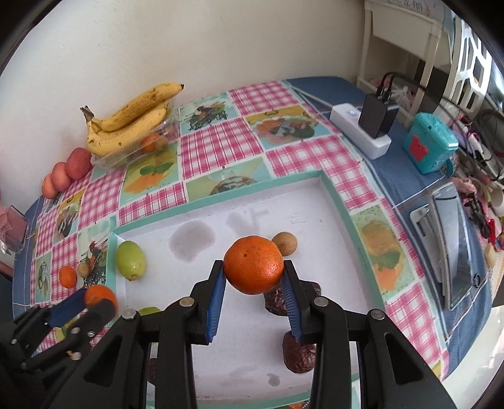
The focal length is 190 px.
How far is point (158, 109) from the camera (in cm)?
27.3
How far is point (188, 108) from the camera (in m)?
0.37
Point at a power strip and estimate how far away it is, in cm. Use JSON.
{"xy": [345, 115], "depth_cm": 26.2}
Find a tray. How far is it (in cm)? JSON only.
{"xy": [240, 369], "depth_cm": 15.0}
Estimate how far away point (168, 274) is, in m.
0.20
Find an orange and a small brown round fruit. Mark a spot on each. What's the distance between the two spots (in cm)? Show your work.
Orange: at (252, 261), depth ~ 10.0 cm
Small brown round fruit: at (286, 240), depth ~ 18.5 cm
Difference across the image ~ 3.3 cm
Depth difference = 18.5 - 10.0 = 8.5 cm
Straight-line distance = sqrt(difference across the image**2 + depth difference**2) = sqrt(3.3**2 + 8.5**2) = 9.1 cm
